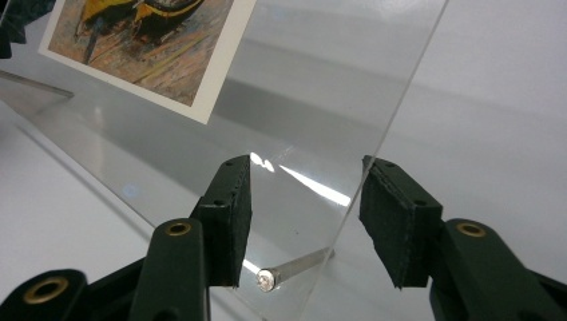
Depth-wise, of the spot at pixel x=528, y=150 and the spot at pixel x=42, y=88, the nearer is the spot at pixel x=528, y=150.
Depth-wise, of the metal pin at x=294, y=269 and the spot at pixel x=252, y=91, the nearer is the metal pin at x=294, y=269.
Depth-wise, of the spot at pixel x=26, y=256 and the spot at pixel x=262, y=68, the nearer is the spot at pixel x=26, y=256.
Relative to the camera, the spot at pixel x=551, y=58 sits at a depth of 20.9cm.
